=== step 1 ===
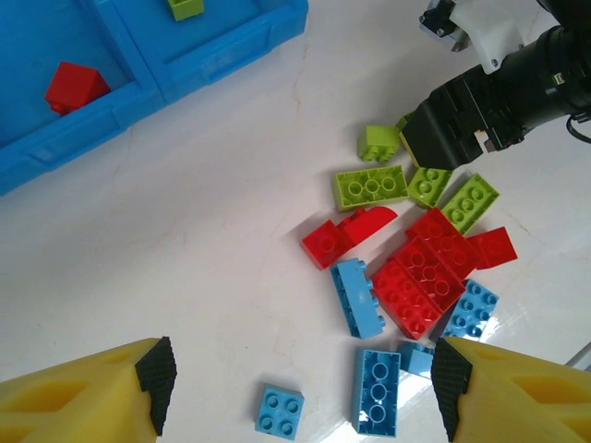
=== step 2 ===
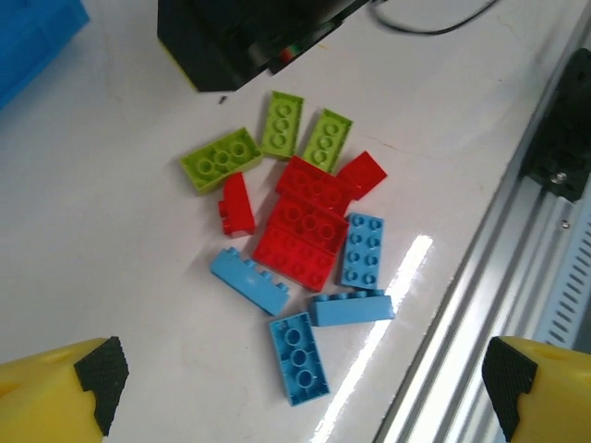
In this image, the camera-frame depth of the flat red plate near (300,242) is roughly 0.302 m.
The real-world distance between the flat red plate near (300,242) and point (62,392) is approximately 0.236 m.
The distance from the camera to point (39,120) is 0.307 m.
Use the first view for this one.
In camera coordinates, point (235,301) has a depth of 0.312 m.
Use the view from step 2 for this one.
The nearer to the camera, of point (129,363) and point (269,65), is point (269,65).
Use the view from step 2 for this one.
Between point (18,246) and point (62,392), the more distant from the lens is point (18,246).
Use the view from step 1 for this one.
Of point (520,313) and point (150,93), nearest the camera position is point (150,93).
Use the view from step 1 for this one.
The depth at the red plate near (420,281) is 0.318 m.
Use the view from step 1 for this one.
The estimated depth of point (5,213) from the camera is 0.307 m.
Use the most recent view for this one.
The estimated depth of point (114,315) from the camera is 0.281 m.
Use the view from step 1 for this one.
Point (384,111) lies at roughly 0.372 m from the camera.
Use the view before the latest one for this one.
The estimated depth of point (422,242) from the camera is 0.320 m.
